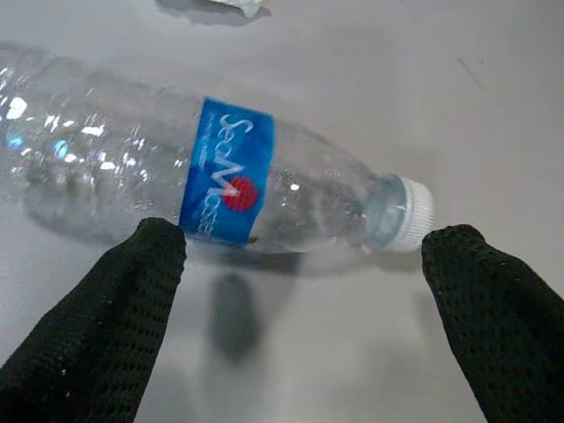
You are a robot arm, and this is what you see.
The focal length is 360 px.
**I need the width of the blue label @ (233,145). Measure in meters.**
I'd say 0.025 m.

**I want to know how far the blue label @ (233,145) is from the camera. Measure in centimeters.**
About 11.6 cm from the camera.

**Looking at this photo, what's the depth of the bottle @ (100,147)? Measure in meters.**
Approximately 0.123 m.

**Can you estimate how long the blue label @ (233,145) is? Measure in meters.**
About 0.047 m, I think.

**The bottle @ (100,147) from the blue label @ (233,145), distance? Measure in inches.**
Best guess: 1.8 in.

